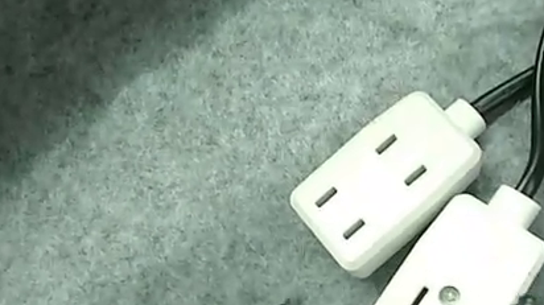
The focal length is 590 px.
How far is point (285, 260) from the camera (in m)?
0.19
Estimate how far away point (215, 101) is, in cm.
20.5
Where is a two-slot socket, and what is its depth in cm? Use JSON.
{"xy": [453, 296], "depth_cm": 15.6}
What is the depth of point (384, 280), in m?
0.18
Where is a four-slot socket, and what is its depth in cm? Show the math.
Location: (387, 181)
Edges: (321, 242), (472, 107)
Size in pixels = √((472 - 321)² + (242 - 107)²) = 203 px
Real size ≈ 5.7 cm
Distance = focal length · real size / size in pixels = 590 · 5.7 / 203 = 16.6 cm
